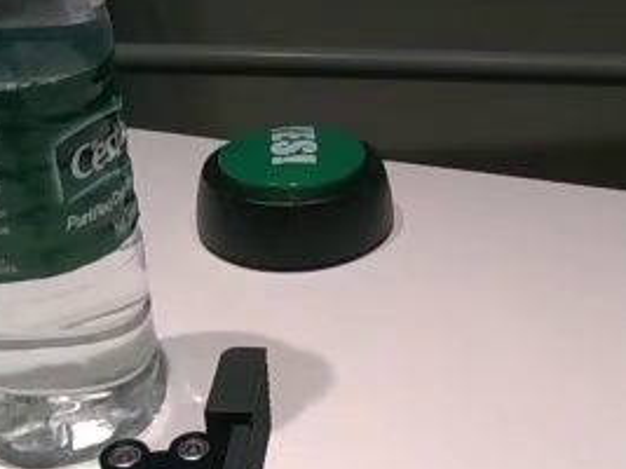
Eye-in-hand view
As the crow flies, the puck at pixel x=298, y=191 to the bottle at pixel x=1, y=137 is 6 inches.
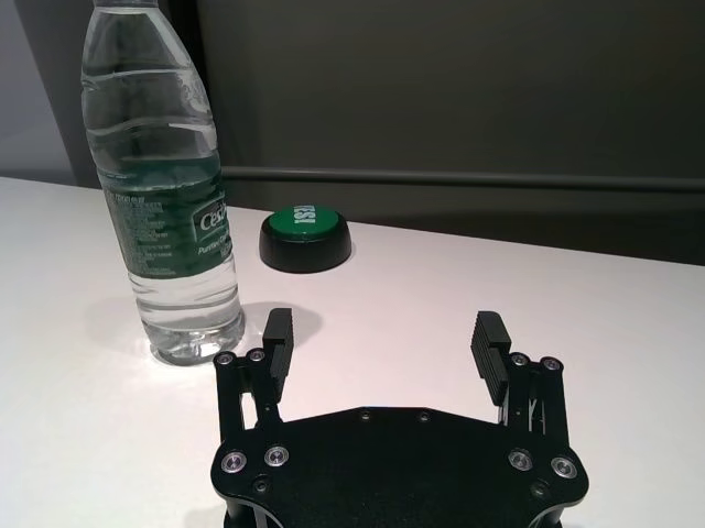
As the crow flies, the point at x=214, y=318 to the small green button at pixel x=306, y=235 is 5 inches.
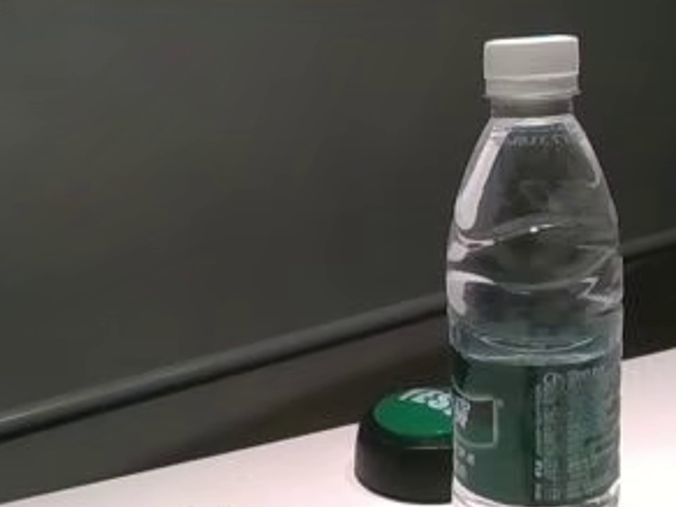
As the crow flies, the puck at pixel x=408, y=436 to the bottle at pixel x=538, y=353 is 7 inches.
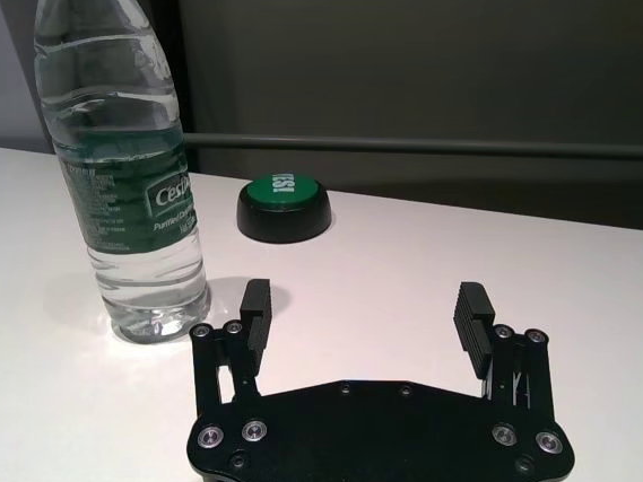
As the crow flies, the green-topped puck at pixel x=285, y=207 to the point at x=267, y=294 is 8 inches.
